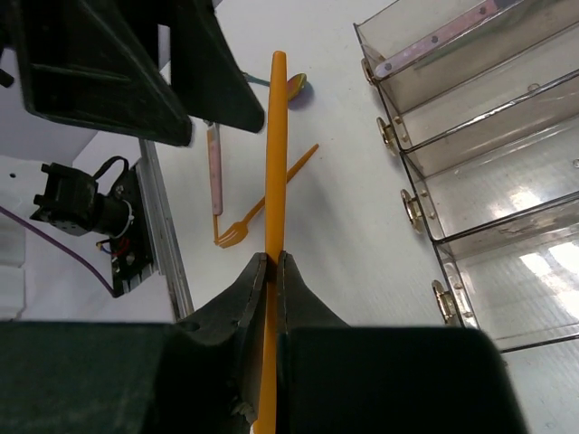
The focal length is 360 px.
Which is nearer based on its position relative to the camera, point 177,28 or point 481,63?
point 177,28

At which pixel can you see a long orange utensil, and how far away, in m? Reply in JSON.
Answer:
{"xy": [276, 154], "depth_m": 0.140}

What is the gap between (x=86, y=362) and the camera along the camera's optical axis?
0.03 meters

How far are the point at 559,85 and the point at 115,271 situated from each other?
61.0 centimetres

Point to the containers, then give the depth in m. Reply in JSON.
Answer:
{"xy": [507, 136], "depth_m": 0.297}

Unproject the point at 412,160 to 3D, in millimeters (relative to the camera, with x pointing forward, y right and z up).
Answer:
(296, 103, 52)

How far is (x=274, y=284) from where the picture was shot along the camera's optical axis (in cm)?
10.6

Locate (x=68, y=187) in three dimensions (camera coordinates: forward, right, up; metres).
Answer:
(0.483, -0.305, 0.048)

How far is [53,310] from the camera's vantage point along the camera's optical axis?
26.78 inches

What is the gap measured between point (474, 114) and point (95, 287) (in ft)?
2.04

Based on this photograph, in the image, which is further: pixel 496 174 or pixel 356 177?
pixel 356 177

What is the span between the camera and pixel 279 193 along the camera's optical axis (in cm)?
13.7

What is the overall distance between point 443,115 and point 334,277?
7.48 inches

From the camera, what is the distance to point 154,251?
21.31 inches

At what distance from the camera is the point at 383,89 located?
0.32 metres

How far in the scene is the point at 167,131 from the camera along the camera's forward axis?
0.16 meters

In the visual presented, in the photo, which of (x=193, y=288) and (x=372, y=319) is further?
(x=193, y=288)

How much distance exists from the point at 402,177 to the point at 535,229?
125 mm

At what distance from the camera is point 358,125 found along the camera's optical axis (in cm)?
39.4
